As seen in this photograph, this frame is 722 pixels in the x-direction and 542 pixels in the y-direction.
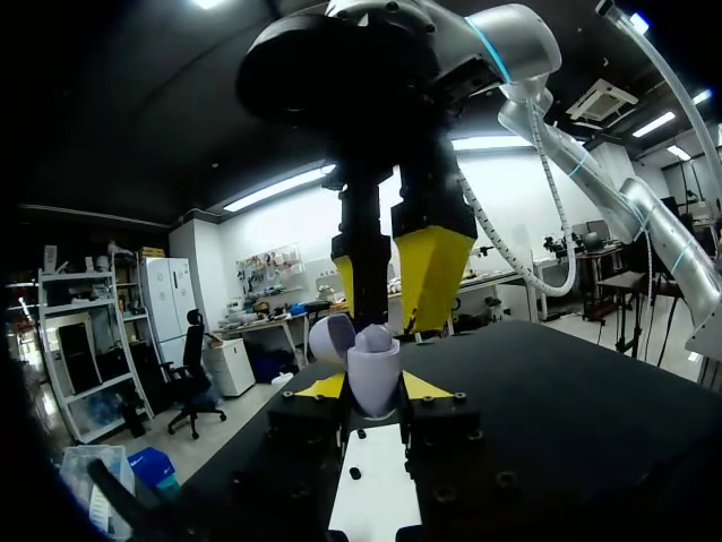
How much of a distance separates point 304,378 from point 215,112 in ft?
10.439

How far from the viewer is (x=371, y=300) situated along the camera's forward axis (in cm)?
11.9

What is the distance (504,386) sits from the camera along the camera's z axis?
0.983 feet

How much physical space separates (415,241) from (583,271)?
3968 mm

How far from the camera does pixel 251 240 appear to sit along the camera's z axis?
350.1cm

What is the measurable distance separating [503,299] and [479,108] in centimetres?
275.5

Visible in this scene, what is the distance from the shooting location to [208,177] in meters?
3.195

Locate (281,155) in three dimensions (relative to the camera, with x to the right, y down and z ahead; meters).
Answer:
(-1.163, -1.661, 3.020)

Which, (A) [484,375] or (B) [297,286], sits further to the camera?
(B) [297,286]

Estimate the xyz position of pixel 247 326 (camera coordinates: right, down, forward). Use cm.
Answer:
(-143.4, 67.2, 269.7)

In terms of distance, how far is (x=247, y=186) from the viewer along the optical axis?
3065mm

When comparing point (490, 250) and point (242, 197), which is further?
point (242, 197)

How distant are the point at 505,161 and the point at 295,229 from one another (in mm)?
3292

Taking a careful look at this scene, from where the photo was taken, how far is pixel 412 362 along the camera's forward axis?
527 millimetres

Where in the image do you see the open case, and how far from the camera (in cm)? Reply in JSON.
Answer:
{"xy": [374, 370], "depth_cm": 9.0}

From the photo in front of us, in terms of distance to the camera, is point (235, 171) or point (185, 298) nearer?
point (185, 298)

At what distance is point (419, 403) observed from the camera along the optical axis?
0.072 metres

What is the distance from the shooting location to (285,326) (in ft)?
8.916
